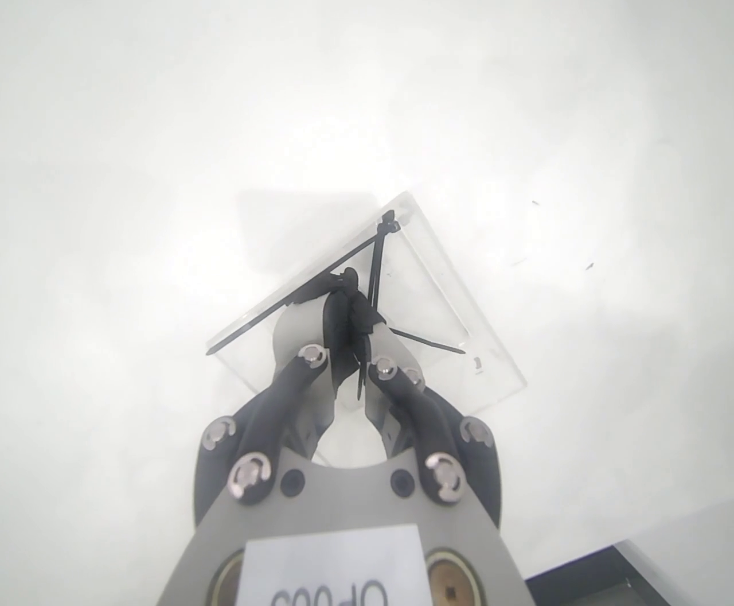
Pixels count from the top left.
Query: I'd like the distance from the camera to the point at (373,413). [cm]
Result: It's about 9.3 cm away.
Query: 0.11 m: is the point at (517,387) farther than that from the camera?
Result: Yes
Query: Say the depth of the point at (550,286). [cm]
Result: Looks like 13.8 cm.
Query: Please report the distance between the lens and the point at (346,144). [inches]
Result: Its depth is about 4.6 in.
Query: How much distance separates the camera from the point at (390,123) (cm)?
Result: I'd estimate 11.5 cm.
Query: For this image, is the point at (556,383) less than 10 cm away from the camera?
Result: No
